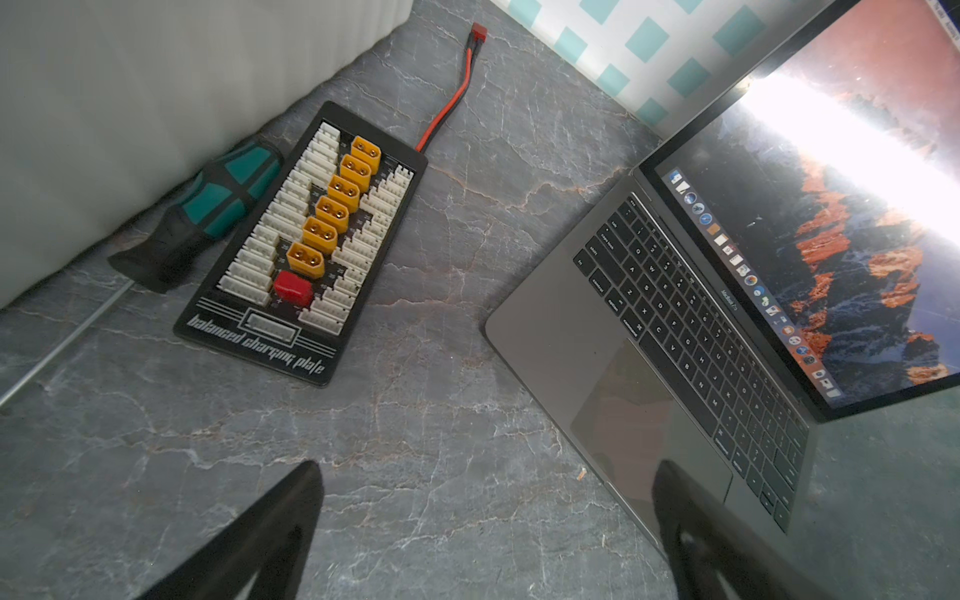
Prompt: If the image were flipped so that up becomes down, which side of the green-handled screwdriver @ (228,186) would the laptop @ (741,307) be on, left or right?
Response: right

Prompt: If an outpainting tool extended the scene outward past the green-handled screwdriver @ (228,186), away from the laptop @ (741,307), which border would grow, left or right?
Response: left

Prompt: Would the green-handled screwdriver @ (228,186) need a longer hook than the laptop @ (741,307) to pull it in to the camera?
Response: no

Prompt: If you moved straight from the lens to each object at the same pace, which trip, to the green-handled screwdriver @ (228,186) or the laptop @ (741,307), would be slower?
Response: the laptop

